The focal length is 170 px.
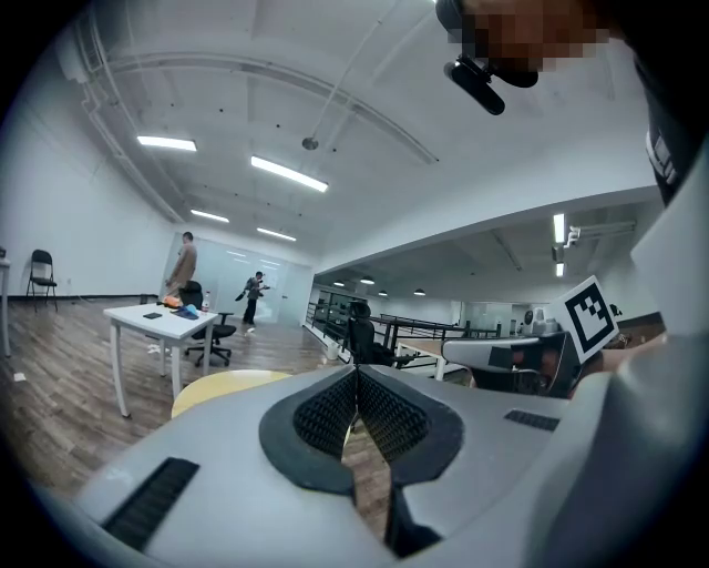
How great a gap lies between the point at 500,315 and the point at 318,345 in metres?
7.060

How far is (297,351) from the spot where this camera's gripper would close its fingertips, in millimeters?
3661

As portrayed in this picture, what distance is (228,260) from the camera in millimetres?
4971

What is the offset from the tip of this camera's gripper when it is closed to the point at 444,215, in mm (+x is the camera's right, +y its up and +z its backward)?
(1111, 925, -1785)

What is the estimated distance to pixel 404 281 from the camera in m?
6.467

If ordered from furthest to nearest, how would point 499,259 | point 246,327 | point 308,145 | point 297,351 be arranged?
point 499,259 → point 246,327 → point 297,351 → point 308,145

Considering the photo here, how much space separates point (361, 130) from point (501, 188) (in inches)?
82.73

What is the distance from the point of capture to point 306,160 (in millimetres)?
2795

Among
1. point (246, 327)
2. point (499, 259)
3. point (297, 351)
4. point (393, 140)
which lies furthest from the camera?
point (499, 259)

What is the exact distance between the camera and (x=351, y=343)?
1.728m

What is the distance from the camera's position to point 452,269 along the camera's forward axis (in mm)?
5644

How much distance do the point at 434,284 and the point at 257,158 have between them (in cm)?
653.0

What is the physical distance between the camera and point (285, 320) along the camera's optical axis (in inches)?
228.77

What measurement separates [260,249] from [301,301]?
244.6 cm

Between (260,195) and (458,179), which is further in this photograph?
(260,195)

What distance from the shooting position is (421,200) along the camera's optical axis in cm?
228.3

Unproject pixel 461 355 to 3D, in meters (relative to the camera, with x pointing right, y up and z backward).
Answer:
(0.104, -0.071, -0.144)

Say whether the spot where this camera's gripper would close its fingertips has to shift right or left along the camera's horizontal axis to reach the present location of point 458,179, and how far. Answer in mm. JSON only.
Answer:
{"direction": "right", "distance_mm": 1303}

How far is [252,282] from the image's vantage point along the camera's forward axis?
15.790ft

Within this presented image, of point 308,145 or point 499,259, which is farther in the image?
point 499,259

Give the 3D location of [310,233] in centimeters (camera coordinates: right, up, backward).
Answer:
(-178.1, 199.2, -626.3)

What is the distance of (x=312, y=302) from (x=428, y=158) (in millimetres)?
5701

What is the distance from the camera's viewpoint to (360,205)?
407.5 cm

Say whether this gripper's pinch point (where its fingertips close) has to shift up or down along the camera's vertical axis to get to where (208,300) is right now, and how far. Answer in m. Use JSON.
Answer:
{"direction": "down", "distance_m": 0.093}

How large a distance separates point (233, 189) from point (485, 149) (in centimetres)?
584.4

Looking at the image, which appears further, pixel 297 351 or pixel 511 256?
pixel 511 256

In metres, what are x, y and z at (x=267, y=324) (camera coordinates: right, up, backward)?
(-2.965, -1.336, -5.137)
